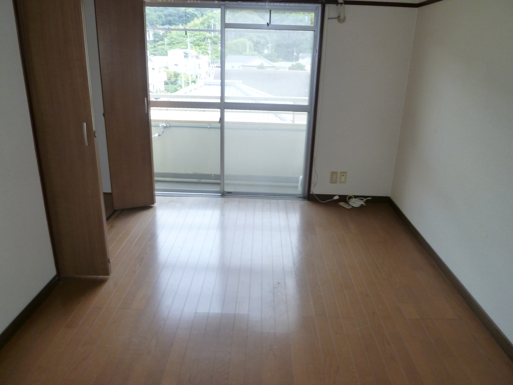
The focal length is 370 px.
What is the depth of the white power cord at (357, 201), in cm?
371.5
